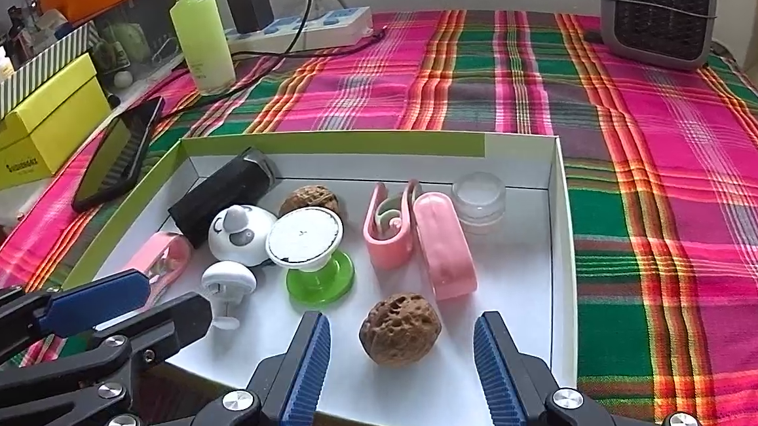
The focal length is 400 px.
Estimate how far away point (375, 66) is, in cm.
36.0
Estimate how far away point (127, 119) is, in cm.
35.8
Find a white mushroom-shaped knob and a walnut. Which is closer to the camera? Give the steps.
White mushroom-shaped knob: at (228, 284), depth ≈ 17.0 cm
Walnut: at (399, 330), depth ≈ 13.8 cm
Comparison: 13.8 < 17.0
Answer: walnut
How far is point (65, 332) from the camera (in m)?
0.12
